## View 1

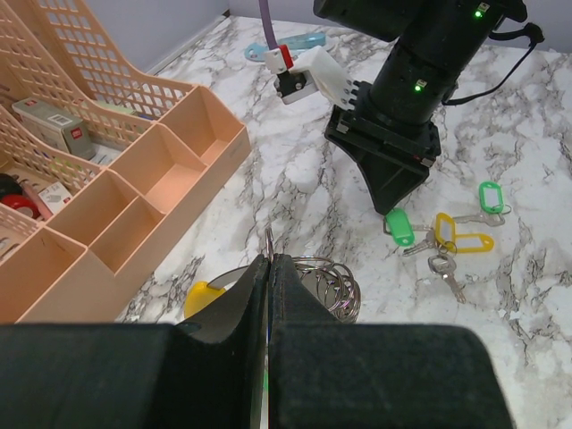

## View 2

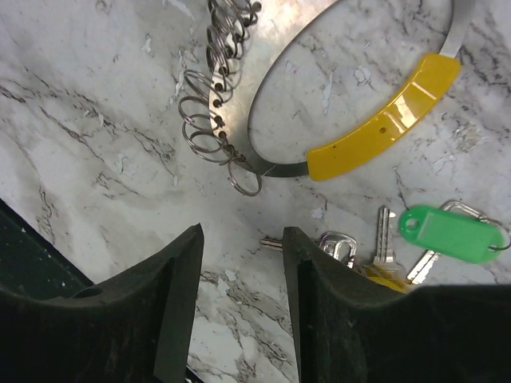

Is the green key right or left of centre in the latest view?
right
